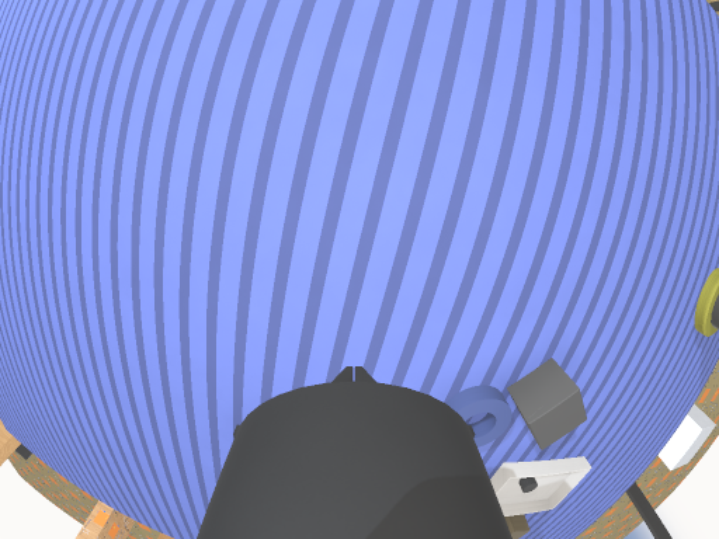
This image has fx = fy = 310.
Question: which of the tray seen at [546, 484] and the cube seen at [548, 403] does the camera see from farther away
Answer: The tray

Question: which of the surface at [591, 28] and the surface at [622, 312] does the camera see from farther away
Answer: The surface at [622, 312]

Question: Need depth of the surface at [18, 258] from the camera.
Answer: 21.1 cm

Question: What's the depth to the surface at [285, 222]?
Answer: 20.3 cm

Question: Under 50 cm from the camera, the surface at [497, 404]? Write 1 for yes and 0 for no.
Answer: 1

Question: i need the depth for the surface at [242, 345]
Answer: 23.1 cm

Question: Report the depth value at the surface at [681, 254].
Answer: 20.5 cm

